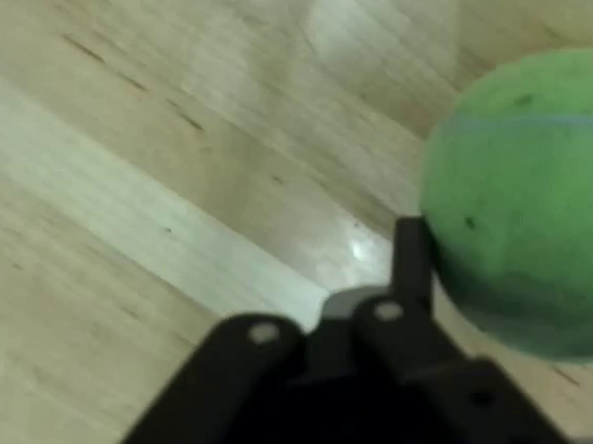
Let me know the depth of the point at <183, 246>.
23 centimetres.
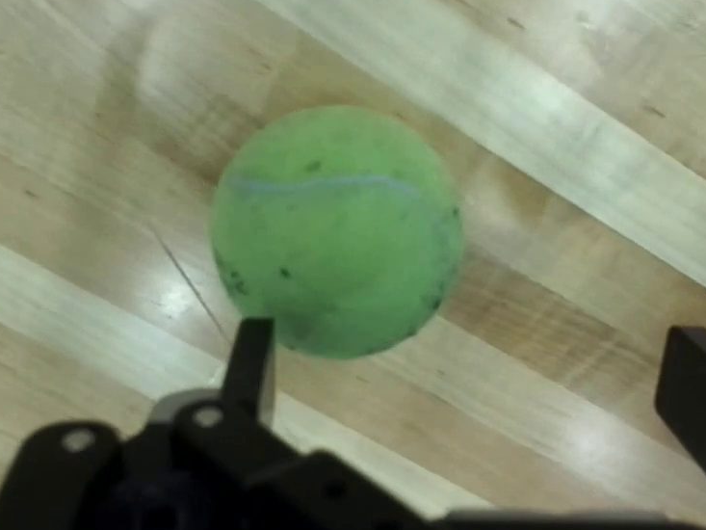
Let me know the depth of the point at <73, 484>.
9 centimetres.
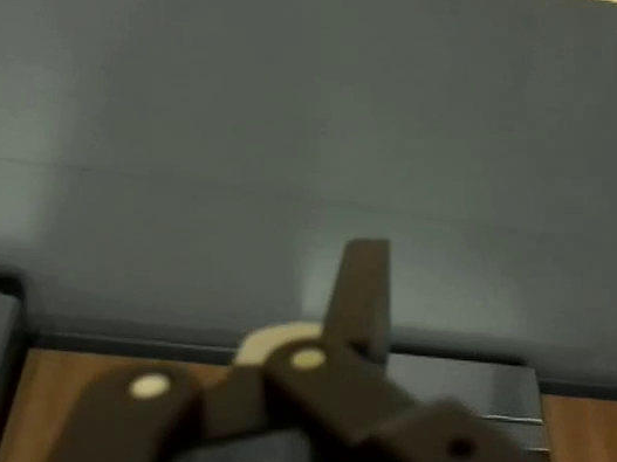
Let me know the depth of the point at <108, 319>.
234 centimetres.
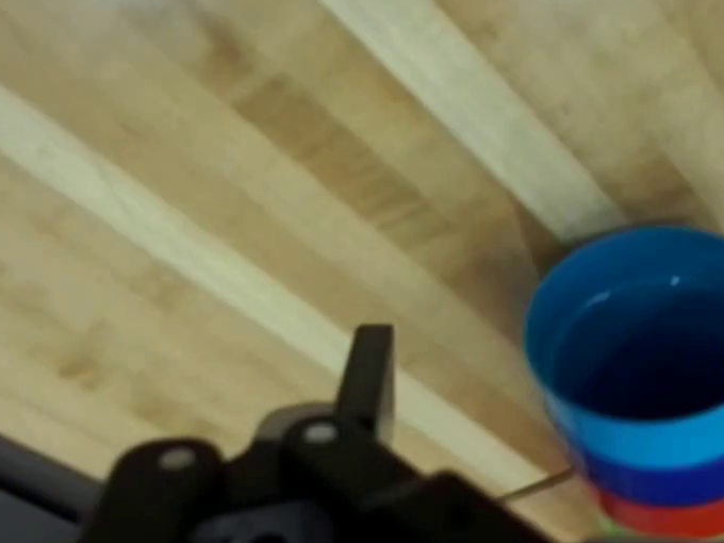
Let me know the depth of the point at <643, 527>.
27 centimetres.
